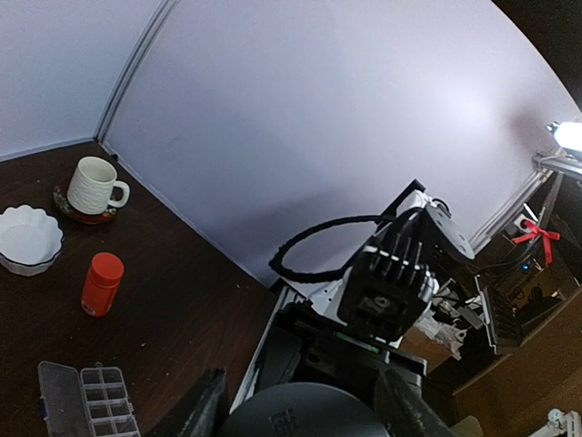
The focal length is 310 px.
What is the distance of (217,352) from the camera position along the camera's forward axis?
0.536 m

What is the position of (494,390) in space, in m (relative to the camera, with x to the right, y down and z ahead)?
(1.771, 1.471, 2.127)

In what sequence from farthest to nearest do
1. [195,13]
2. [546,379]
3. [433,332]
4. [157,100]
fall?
[546,379], [433,332], [157,100], [195,13]

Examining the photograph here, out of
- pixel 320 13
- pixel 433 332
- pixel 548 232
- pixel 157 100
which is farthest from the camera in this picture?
pixel 433 332

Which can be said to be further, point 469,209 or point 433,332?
point 433,332

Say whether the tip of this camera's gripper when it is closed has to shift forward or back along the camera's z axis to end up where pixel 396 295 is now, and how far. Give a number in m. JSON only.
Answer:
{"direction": "forward", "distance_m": 0.024}

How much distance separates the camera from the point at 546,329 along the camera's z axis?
2.052 meters

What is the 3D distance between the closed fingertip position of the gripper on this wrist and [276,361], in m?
0.065

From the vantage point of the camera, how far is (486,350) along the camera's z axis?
262.1 centimetres

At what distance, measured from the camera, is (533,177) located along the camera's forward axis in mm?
615

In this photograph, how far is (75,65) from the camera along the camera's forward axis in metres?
0.518

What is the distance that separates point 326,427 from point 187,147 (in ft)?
2.656

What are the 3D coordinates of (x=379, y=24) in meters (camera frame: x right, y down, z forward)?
(0.186, -0.470, 0.585)

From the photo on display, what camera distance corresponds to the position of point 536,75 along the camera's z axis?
536 mm

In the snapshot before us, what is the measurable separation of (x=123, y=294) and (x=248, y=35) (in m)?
0.645

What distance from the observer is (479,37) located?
1.781ft

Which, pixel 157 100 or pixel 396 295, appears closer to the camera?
pixel 396 295

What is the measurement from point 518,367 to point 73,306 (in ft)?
10.099

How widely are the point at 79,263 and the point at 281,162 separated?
1.664 ft

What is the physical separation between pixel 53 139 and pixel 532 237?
114.9 cm

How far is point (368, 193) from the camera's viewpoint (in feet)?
2.382

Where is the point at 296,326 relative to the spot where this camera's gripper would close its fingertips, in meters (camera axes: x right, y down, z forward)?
(-0.003, 0.007, 0.087)

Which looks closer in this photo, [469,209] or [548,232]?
[548,232]

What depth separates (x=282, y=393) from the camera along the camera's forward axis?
0.079m

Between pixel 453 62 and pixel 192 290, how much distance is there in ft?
2.562

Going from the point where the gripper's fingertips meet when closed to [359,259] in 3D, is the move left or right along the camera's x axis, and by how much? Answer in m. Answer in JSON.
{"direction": "right", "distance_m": 0.024}

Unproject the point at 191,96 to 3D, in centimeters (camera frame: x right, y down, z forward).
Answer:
(-28.3, -34.6, 72.1)
